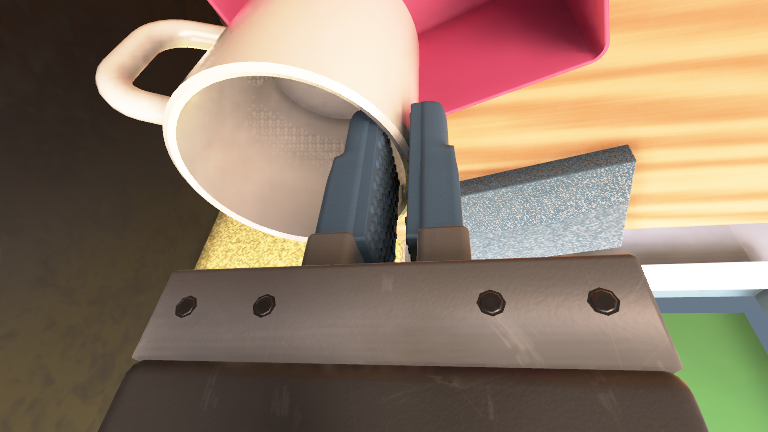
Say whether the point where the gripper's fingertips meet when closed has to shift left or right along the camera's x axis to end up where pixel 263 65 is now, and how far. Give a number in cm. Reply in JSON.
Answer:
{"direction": "left", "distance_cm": 4.0}

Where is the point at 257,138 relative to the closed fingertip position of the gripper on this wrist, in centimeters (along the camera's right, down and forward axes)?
(-7.0, -1.4, 4.6)

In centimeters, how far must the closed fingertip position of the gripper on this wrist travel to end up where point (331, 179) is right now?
4.1

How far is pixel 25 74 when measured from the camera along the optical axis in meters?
0.554

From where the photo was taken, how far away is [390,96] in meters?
0.112

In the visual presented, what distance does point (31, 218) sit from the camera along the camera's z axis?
55.1 cm

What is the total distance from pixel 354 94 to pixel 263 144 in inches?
3.69

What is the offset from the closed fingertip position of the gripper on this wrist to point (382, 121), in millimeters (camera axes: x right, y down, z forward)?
(-8, -3, -24)

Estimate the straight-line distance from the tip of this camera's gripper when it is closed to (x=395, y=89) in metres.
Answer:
0.021

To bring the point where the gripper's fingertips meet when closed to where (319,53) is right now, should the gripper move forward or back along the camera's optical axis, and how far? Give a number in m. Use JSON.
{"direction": "back", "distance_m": 0.028}

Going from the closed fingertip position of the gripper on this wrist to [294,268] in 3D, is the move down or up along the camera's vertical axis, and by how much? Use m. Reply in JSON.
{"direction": "down", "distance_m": 0.036}

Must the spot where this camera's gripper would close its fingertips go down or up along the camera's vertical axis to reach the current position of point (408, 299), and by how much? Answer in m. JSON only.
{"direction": "down", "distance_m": 0.040}

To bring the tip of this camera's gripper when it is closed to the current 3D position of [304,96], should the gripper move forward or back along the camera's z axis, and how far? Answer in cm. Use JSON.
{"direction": "forward", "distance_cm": 7.2}

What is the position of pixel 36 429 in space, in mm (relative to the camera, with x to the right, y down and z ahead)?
(-532, 327, 540)

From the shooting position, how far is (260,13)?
115 millimetres

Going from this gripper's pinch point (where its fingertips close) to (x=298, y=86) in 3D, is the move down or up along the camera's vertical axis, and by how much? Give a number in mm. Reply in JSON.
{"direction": "up", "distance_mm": 47}

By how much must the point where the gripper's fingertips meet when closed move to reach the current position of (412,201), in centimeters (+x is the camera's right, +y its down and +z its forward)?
(0.0, 2.1, -4.1)

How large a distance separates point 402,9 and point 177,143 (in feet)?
0.351

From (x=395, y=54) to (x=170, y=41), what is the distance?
0.330 feet

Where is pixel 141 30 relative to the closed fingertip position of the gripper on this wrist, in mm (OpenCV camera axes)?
(-106, -51, 15)
